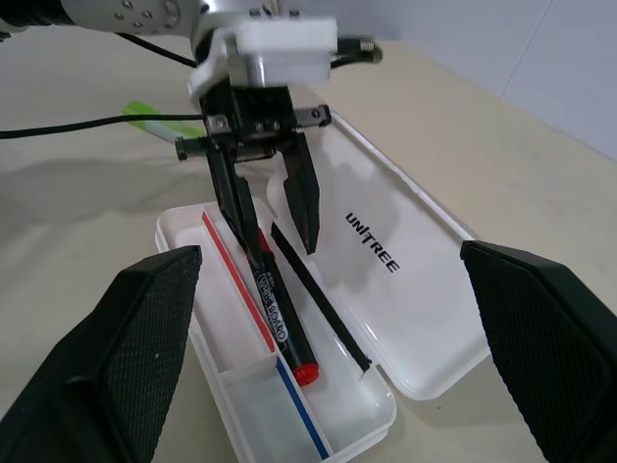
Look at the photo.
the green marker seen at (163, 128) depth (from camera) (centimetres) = 38.9
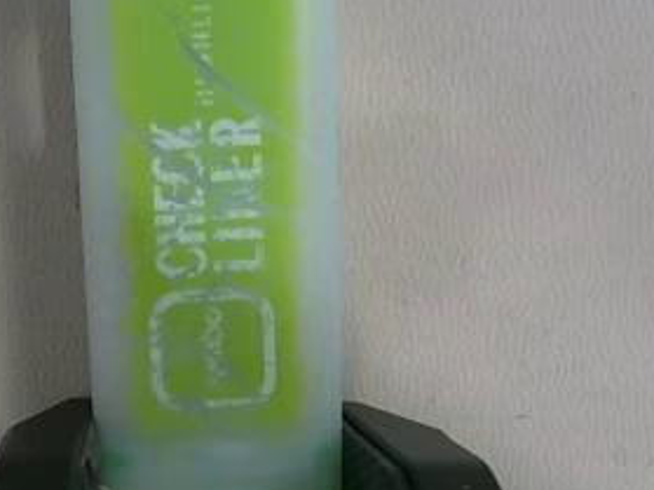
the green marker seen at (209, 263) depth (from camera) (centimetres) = 8.9
